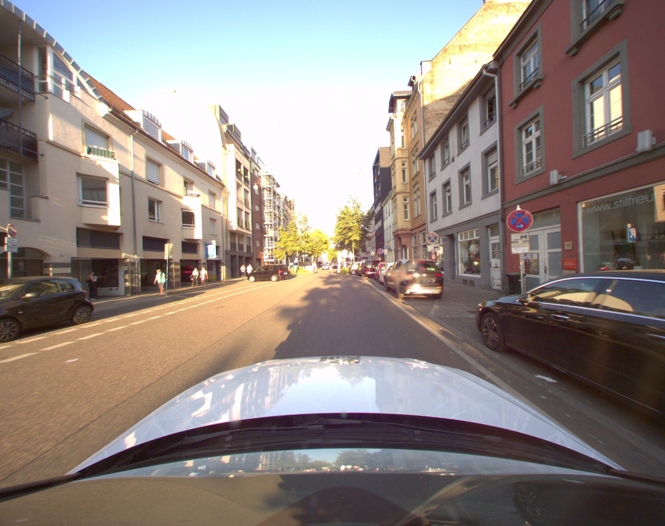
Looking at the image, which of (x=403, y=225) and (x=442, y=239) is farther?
(x=403, y=225)

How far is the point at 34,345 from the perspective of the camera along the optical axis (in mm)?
5757

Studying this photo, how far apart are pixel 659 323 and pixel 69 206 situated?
18.8 metres

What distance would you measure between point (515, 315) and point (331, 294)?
357 inches

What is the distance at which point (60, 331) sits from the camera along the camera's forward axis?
23.6ft

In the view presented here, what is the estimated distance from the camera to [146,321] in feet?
25.7

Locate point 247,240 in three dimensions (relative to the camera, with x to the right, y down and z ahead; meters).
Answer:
(-12.74, -2.90, 35.28)

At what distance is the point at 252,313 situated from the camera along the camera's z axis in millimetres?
8039

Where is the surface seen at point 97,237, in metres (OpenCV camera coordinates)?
(-15.04, -1.46, 15.59)

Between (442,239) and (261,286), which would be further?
(261,286)

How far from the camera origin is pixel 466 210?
13.7m

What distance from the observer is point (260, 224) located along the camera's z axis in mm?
41084

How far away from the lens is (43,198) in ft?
36.0

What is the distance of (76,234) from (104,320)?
7024 millimetres

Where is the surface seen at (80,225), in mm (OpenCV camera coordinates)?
(-12918, -1761, 12508)

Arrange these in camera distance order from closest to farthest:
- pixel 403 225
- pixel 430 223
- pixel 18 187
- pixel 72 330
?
pixel 72 330, pixel 18 187, pixel 430 223, pixel 403 225

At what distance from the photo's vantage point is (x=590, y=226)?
7259mm

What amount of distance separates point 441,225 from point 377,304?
10435 millimetres

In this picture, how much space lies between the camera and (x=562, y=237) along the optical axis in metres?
7.72

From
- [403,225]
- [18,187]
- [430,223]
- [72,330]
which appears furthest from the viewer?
[403,225]

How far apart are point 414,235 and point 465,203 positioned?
32.3ft

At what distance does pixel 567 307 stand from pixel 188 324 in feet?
26.6

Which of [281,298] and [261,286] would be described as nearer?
[281,298]
